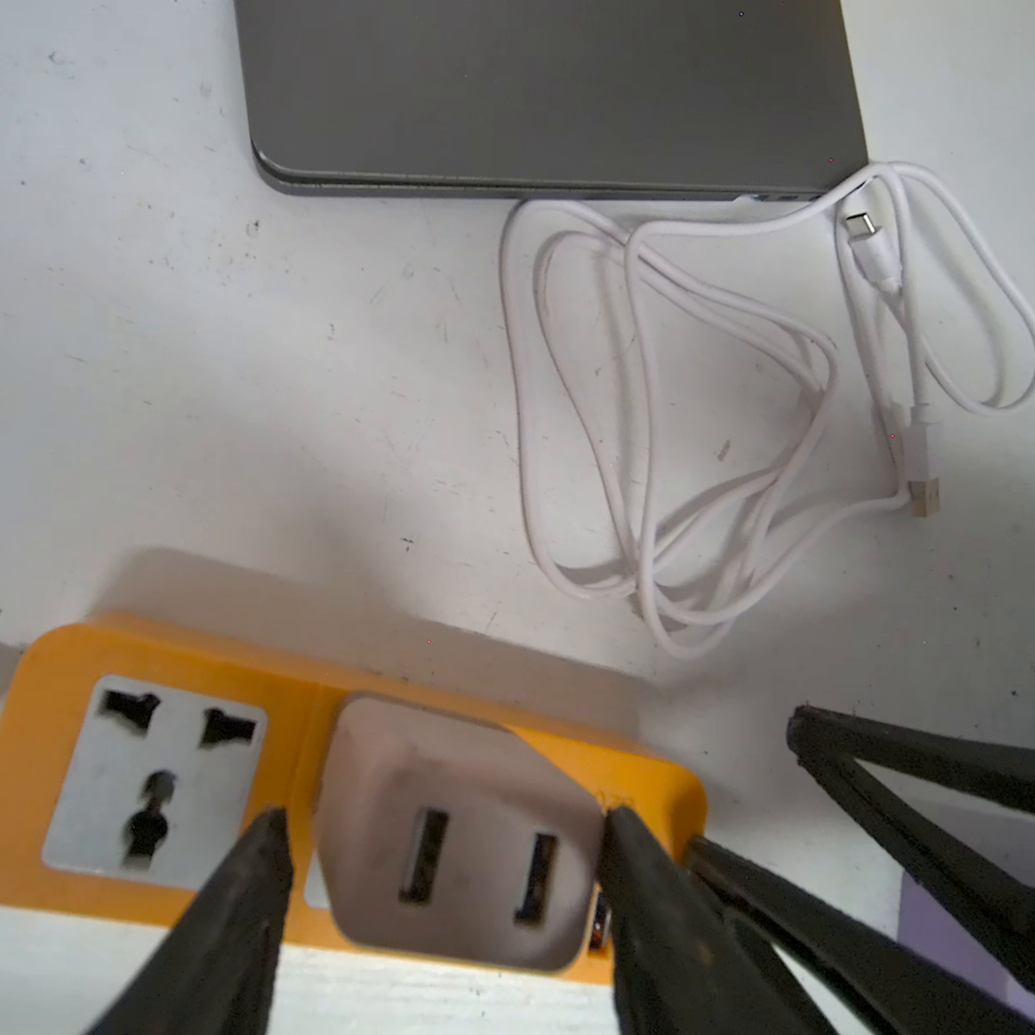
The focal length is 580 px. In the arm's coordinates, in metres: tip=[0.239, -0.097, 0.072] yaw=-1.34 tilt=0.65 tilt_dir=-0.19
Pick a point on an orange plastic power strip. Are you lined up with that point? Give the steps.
Orange plastic power strip: at (18, 761)
Going straight down, the gripper lands at: (435, 835)
Offset right in the picture ≈ -0.071 m
Offset up in the picture ≈ 0.008 m
Picture right, in the arm's axes = (cos(yaw), sin(yaw)) = (cos(-1.34), sin(-1.34)) = (0.229, -0.973)
Picture up, in the arm's axes = (-sin(yaw), cos(yaw)) = (0.973, 0.229)
Move = offset right * picture right + offset up * picture up = -0.071 * (0.229, -0.973) + 0.008 * (0.973, 0.229) = (-0.008, 0.071) m
New position = tip + move = (0.239, -0.097) + (-0.008, 0.071) = (0.231, -0.026) m
Distance to move = sqrt((-0.008)^2 + 0.071^2) = 0.071 m
Lined up (within 0.02 m)? 0.071 >= 0.02, so no
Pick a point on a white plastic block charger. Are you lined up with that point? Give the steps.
White plastic block charger: at (454, 807)
Going straight down, the gripper lands at: (435, 835)
Offset right in the picture ≈ -0.001 m
Offset up in the picture ≈ 0.008 m
Picture right, in the arm's axes = (cos(yaw), sin(yaw)) = (cos(-1.34), sin(-1.34)) = (0.229, -0.973)
Picture up, in the arm's axes = (-sin(yaw), cos(yaw)) = (0.973, 0.229)
Move = offset right * picture right + offset up * picture up = -0.001 * (0.229, -0.973) + 0.008 * (0.973, 0.229) = (0.008, 0.003) m
New position = tip + move = (0.239, -0.097) + (0.008, 0.003) = (0.247, -0.094) m
Distance to move = sqrt(0.008^2 + 0.003^2) = 0.009 m
Lined up (within 0.02 m)? 0.009 < 0.02, so yes
